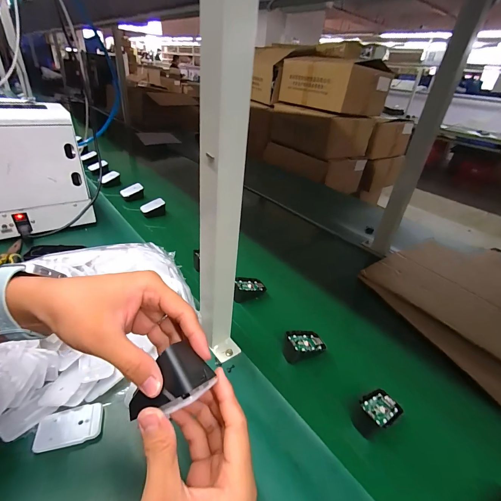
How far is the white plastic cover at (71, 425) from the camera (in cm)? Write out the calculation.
Endpoints: (34, 439), (103, 419)
Real size ≈ 8.6 cm
Size in the image = √((103 − 34)² + (439 − 419)²) = 72 px
Focal length ≈ 280 px
Distance = focal length × real size ÷ size in the image = 280 × 8.6 ÷ 72 = 33.4 cm
